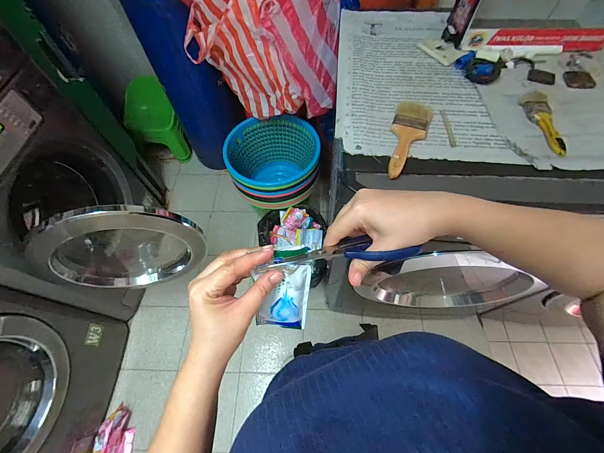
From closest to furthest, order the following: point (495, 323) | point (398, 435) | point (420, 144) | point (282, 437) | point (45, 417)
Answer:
point (398, 435)
point (282, 437)
point (420, 144)
point (45, 417)
point (495, 323)

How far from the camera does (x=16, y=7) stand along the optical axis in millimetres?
857

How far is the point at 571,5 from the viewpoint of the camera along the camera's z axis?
2.415ft

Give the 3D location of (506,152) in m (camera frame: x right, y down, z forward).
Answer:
(0.414, -0.149, 0.547)

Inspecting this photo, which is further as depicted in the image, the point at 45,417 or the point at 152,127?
the point at 152,127

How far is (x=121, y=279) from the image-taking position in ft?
3.295

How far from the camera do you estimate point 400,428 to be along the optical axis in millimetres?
203

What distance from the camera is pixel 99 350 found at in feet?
3.931

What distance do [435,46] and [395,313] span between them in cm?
112.2

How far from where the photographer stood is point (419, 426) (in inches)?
7.88

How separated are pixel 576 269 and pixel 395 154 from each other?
34.3cm

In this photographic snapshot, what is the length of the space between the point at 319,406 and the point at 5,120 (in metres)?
1.122

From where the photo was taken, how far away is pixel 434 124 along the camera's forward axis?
23.51 inches

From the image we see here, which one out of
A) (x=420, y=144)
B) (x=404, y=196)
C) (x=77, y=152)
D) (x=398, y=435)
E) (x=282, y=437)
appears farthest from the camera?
(x=77, y=152)

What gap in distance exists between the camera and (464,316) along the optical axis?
4.425ft

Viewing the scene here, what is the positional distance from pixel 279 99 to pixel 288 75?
0.136 metres

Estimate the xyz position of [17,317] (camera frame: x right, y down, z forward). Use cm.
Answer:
(-94.6, 30.1, 89.9)

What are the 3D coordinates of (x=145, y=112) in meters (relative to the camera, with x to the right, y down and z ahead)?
(-0.973, -0.714, 1.688)

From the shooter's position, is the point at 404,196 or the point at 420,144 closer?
the point at 404,196

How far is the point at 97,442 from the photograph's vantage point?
1.135 metres

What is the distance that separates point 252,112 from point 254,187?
1.162 ft

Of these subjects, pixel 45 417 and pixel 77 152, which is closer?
pixel 45 417

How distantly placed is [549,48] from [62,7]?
1986mm
